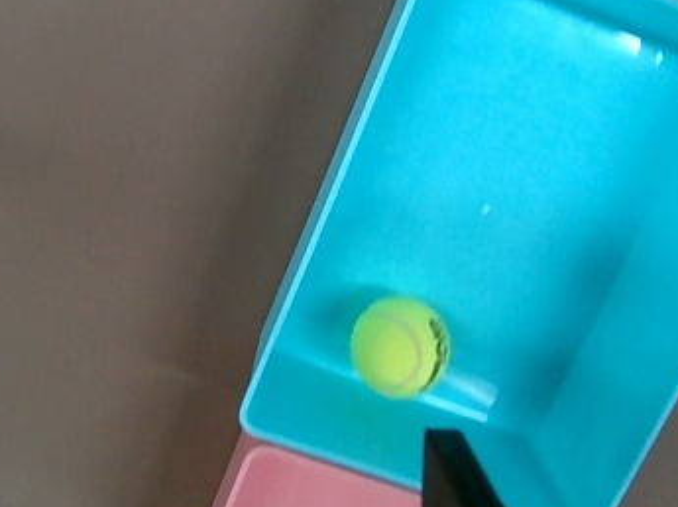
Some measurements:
### If the image is split into two equal columns numbered 0 and 1 from the right, which holds the blue bin at (576, 150), column 0 or column 1?
Column 0

### Moving sideways at a steady speed, the blue bin at (576, 150) would exit the picture slowest by heading which way, left or right?
Left

